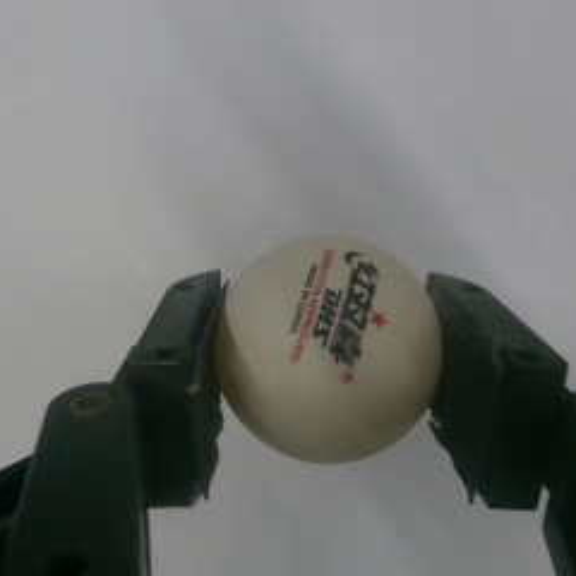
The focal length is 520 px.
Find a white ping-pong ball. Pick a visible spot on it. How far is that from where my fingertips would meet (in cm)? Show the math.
Where the fingertips would meet: at (311, 318), depth ≈ 11.2 cm
White ping-pong ball: at (327, 361), depth ≈ 7.8 cm
Ahead = object depth − fingertip depth = 7.8 − 11.2 = -3.4 cm
Right of the fingertips ≈ 0.0 cm
Down from the fingertips ≈ 0.5 cm
Straight-line distance = √(ahead² + right² + down²) = √((-3.4)² + 0.0² + 0.5²) = 3.4 cm
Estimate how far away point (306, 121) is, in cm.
23.0
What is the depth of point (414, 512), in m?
0.212
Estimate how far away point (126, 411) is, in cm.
6.8
